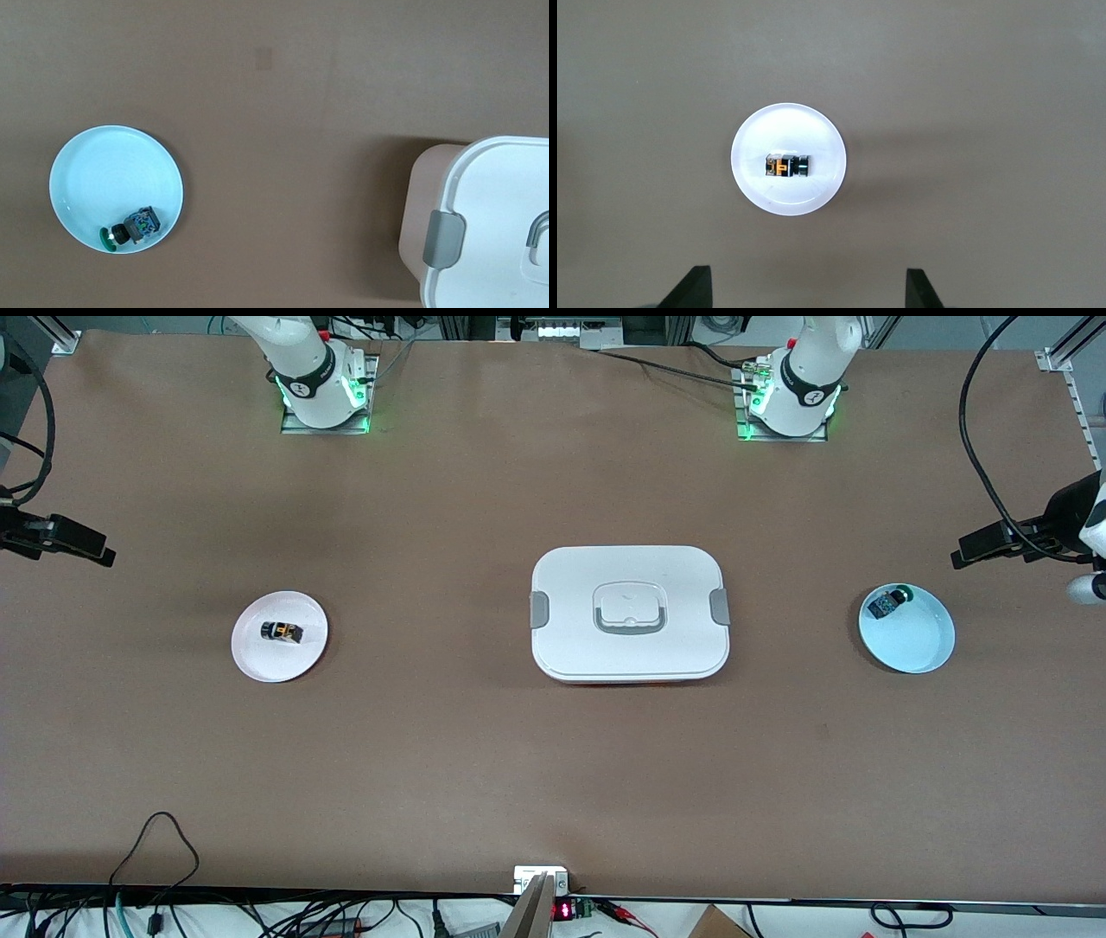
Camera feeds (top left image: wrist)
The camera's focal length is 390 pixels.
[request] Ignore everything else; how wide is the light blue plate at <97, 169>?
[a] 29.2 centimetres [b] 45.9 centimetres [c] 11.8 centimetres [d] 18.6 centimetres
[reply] d
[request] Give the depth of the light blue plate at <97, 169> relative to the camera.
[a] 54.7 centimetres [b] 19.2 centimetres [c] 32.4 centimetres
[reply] a
